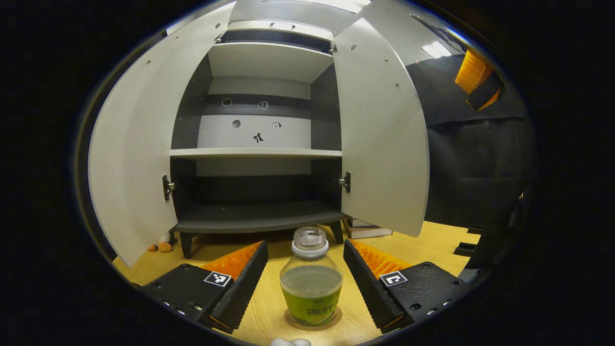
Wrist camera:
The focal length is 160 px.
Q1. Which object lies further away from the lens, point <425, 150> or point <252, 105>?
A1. Point <252, 105>.

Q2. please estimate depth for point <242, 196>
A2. 61.4 centimetres.

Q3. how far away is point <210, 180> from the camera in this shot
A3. 55.0 centimetres.

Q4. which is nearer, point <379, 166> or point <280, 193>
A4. Point <379, 166>.

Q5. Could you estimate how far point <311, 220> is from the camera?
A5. 42.1 centimetres.

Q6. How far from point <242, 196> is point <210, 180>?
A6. 15.8 centimetres.

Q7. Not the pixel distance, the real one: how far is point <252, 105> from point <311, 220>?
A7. 59.8 centimetres.

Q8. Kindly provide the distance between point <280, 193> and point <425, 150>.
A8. 59.4 centimetres.

